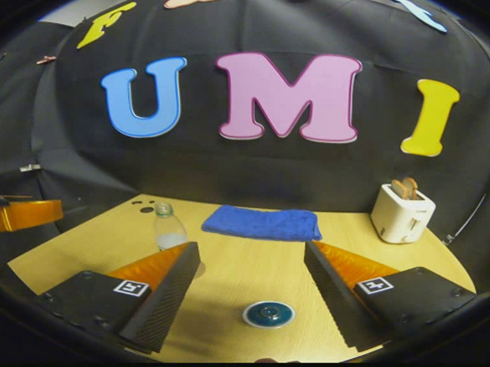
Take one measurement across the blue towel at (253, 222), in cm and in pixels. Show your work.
True size ≈ 36.0 cm
Edges: (206, 220), (318, 226)
Size in pixels = √((318 - 206)² + (226 - 220)²) = 112 px
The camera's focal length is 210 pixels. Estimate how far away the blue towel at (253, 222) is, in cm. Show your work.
Depth = focal length · true size / size in pixels = 210 · 36.0 / 112 = 67.5 cm
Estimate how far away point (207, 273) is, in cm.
43.3
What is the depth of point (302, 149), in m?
0.594
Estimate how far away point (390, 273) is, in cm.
8.1
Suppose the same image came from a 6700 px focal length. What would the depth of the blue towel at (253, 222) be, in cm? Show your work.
Depth = focal length · true size / size in pixels = 6700 · 36.0 / 112 = 2153.6 cm
